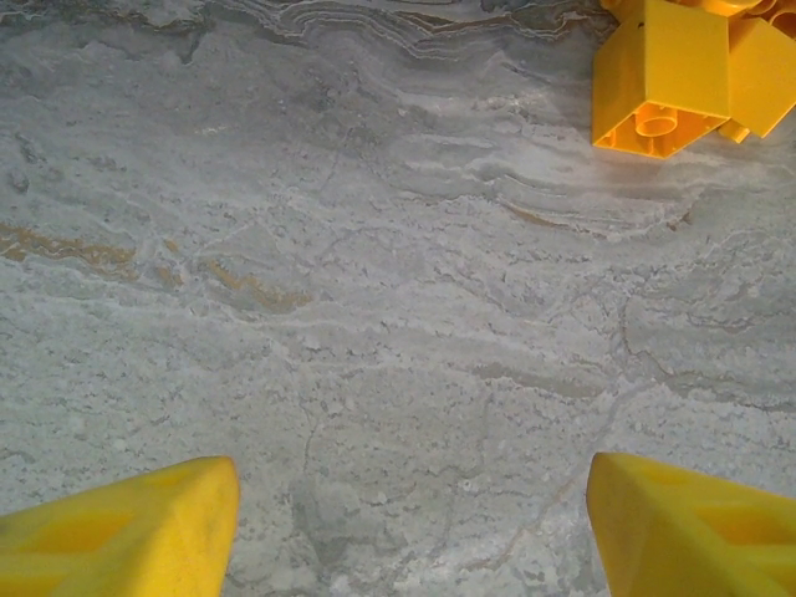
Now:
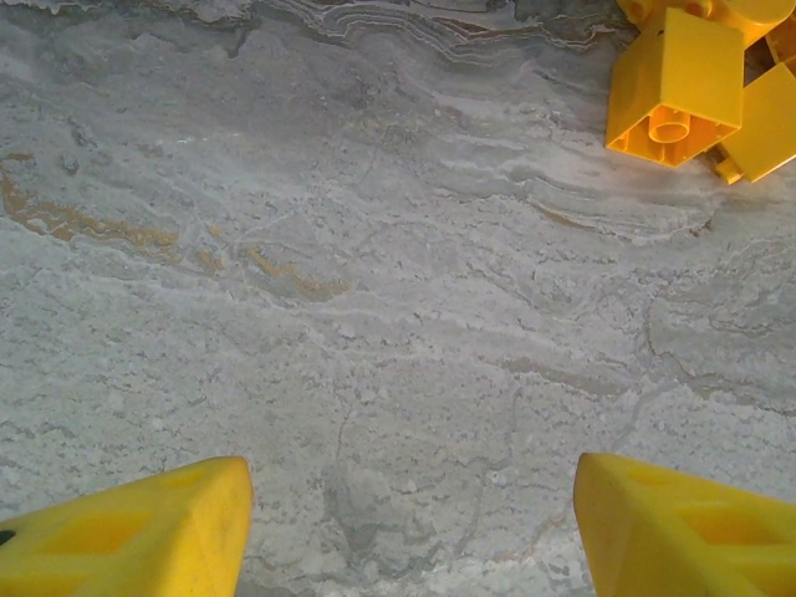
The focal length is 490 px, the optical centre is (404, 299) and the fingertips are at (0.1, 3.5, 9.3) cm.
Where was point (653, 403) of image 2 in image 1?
[630, 404]
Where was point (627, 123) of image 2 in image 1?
[613, 121]
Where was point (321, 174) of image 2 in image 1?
[281, 182]
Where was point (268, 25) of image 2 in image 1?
[221, 27]
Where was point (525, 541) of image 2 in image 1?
[499, 549]
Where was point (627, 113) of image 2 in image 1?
[612, 110]
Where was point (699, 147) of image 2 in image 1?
[688, 138]
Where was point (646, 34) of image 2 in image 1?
[625, 26]
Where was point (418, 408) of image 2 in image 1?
[387, 418]
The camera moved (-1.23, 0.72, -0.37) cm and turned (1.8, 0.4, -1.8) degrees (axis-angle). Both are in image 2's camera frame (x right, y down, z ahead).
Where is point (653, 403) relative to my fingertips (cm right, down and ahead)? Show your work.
Same point in image 1: (630, 404)
Lens distortion: small
Corrected for the turn = (630, 404) rotated by (-1.8, -0.4, 1.8) degrees = (624, 427)
Shift in x = 624 - 653 = -29 px
Pixels from centre = 624 - 404 = 220 px
Depth = (focal length * move right - pixels from centre * move ahead) / shift = (490 * (-1.23) - 220 * (-0.37)) / (-29) = (-602.7 - (-81.4)) / (-29) = -521.3 / (-29) = 18.0 cm
Right of the camera: about 9.3 cm
Down from the camera: about 3.9 cm
From the fingertips = (right, down, depth) - fingertips = (9.3, 3.9, 18.0) - (0.1, 3.5, 9.3) = (9.2, 0.4, 8.7) cm
Between the fingers? no
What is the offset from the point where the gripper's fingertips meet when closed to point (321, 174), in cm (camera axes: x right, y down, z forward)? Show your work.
Same point in image 1: (281, 182)
Lens distortion: small
Corrected for the turn = (281, 182) rotated by (-1.8, -0.4, 1.8) degrees = (282, 194)
Shift in x = 282 - 321 = -39 px
Pixels from centre = 282 - 404 = -122 px
Depth = (focal length * move right - pixels from centre * move ahead) / shift = (490 * (-1.23) - (-122) * (-0.37)) / (-39) = (-602.7 - 45.14) / (-39) = -647.84 / (-39) = 16.6 cm
Right of the camera = (x - centre x) * depth / focal length = (321 - 404) * 16.6 / 490 = -2.8 cm
Down from the camera = (y - centre y) * depth / focal length = (174 - 299) * 16.6 / 490 = -4.2 cm
From the fingertips = (right, down, depth) - fingertips = (-2.8, -4.2, 16.6) - (0.1, 3.5, 9.3) = (-2.9, -7.7, 7.3) cm
Between the fingers? no
